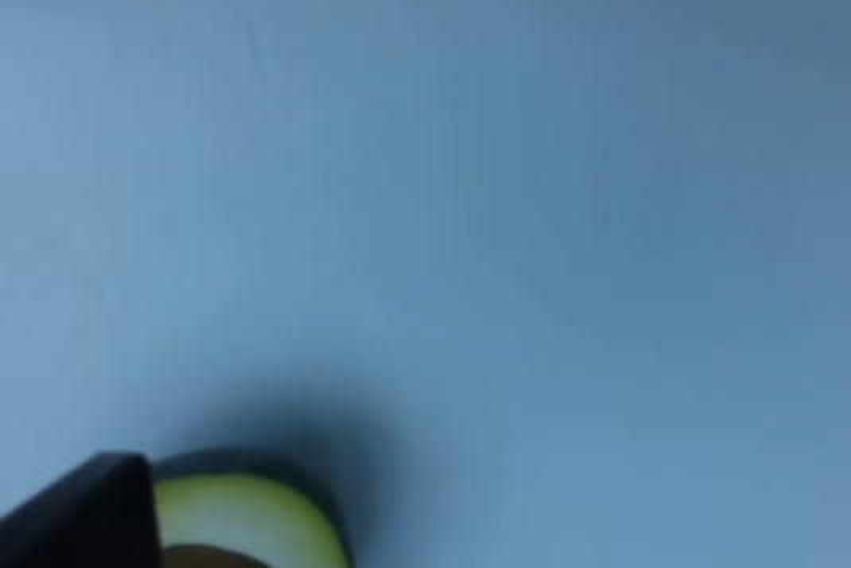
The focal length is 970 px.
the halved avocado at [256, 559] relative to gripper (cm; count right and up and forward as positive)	[-5.5, -6.8, 7.1]
